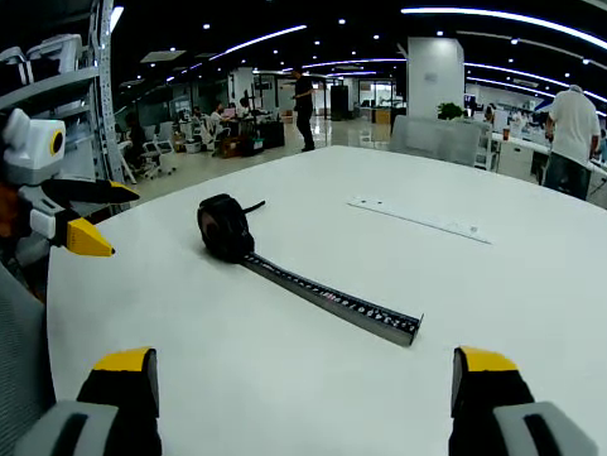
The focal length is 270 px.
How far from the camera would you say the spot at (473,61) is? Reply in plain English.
I'd say 442.0 centimeters.
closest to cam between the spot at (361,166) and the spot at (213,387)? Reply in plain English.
The closer one is the spot at (213,387).
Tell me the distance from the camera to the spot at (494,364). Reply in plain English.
I'd estimate 7.2 centimeters.
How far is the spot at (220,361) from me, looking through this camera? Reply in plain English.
I'd say 21.6 centimeters.
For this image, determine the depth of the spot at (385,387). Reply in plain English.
Somewhere near 18.6 centimeters.
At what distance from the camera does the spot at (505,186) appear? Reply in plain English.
That's 65.2 centimeters.
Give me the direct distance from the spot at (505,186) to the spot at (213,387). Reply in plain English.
I get 88.3 centimeters.
